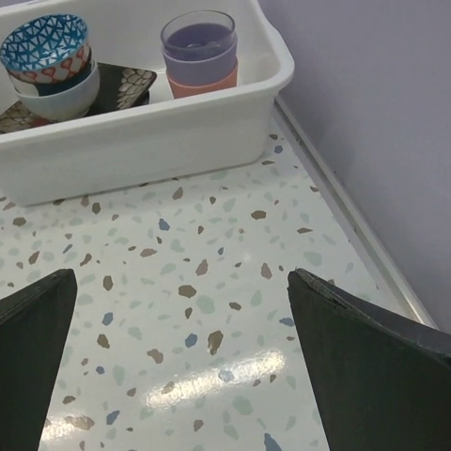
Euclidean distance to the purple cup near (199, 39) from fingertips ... 37.3 centimetres
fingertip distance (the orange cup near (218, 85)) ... 33.4 centimetres
